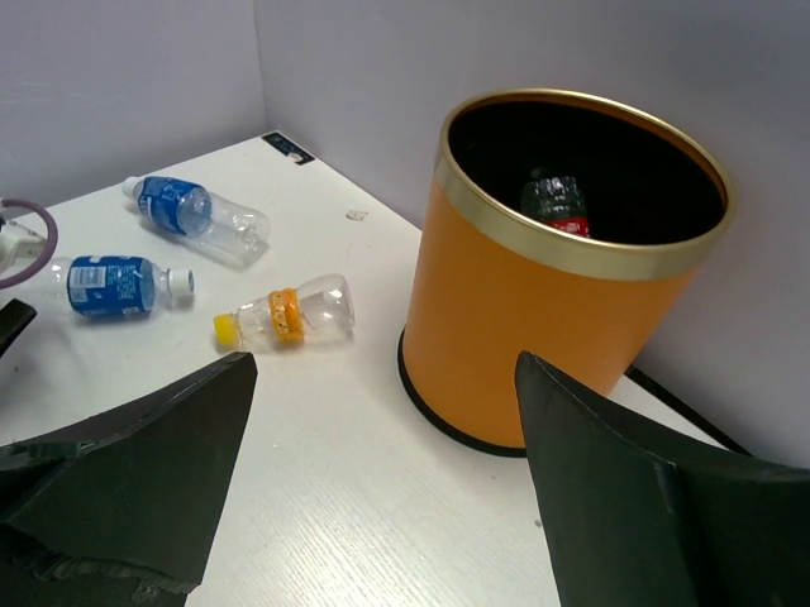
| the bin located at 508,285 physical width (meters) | 0.206 |
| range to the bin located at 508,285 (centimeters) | 34.8 |
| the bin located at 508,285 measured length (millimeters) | 341 |
